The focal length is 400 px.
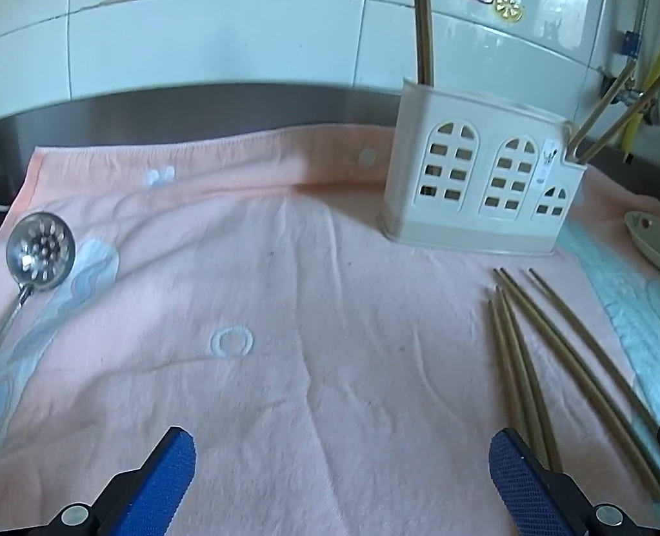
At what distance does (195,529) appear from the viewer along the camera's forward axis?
0.443ft

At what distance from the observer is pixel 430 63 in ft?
0.876

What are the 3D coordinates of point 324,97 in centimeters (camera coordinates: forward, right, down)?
(40.6, -0.7, -18.7)

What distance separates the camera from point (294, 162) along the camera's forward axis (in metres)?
0.406

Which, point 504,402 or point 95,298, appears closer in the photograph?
point 504,402

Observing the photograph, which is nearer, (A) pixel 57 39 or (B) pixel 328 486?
(B) pixel 328 486

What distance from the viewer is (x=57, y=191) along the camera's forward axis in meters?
0.365

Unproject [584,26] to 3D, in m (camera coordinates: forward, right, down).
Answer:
(0.393, 0.342, -0.355)

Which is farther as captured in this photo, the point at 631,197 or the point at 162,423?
the point at 631,197

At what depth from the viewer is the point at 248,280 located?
28.3 cm

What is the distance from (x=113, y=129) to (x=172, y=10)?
146 mm

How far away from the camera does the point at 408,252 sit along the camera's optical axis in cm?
34.2

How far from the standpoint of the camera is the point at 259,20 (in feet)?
1.198

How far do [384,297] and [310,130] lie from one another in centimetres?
21.7

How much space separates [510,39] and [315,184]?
0.315 metres

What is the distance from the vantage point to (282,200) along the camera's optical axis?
399 mm

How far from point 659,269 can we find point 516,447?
1.710 feet
